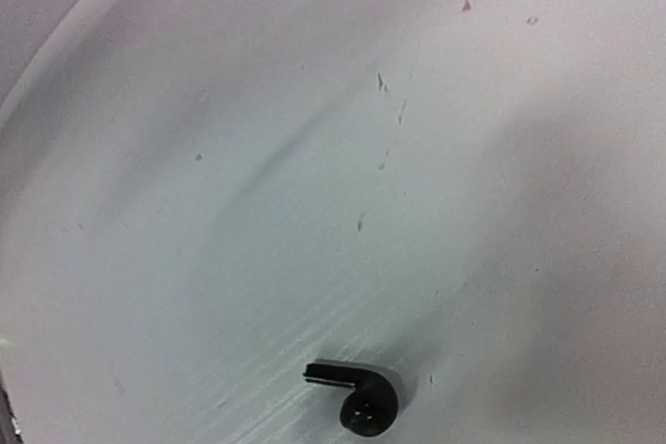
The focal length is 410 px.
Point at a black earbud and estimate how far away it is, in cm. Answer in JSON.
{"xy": [370, 408], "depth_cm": 11.2}
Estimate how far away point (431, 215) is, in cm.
12.2
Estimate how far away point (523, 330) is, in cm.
10.7
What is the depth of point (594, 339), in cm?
9.9
